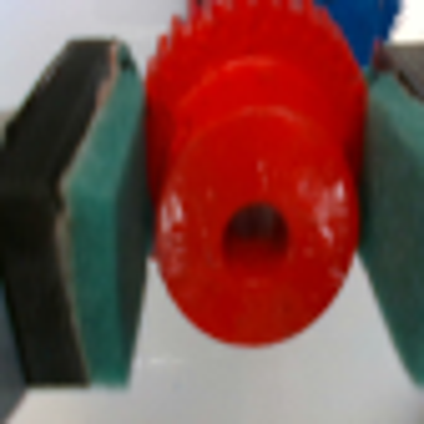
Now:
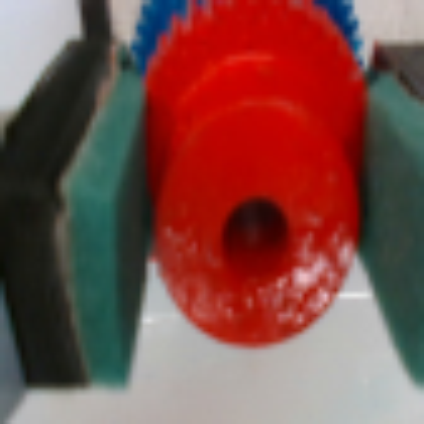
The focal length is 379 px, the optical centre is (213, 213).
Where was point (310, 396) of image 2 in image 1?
[336, 389]
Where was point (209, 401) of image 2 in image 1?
[241, 404]
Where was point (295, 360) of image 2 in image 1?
[323, 358]
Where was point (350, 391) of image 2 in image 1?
[373, 381]
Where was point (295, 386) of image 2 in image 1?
[322, 382]
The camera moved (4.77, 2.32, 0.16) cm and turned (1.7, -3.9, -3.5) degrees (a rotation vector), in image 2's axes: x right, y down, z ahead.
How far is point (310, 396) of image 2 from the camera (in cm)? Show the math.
In image 1: (336, 389)
Lens distortion: too large to triangulate
Depth by eye ≈ 37.0 cm
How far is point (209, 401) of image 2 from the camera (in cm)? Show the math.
In image 1: (241, 404)
Lens distortion: too large to triangulate
Depth by eye ≈ 37.5 cm
